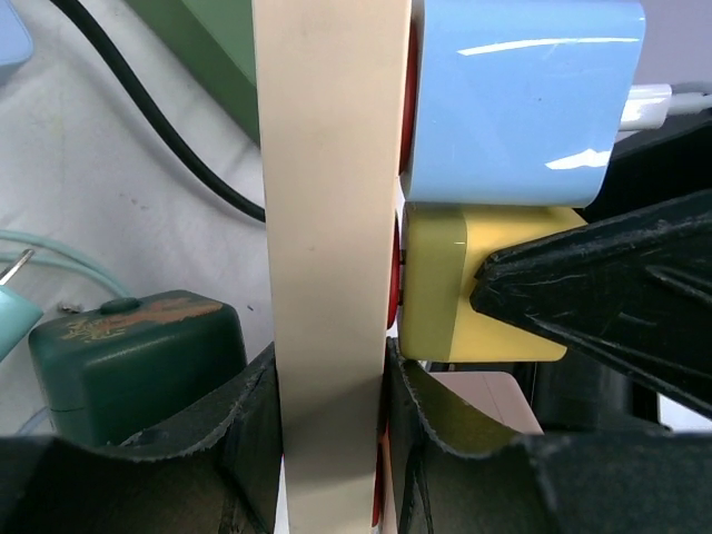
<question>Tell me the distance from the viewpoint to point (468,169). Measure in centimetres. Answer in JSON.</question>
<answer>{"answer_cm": 9.5}</answer>
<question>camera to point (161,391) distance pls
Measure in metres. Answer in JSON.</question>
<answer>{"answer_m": 0.127}</answer>
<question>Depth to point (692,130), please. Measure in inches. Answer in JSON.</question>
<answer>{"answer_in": 4.2}</answer>
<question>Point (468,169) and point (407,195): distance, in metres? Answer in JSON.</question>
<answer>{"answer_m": 0.015}</answer>
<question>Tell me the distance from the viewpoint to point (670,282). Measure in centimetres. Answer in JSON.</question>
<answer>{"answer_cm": 9.0}</answer>
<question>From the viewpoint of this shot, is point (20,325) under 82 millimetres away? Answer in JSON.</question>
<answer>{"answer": false}</answer>
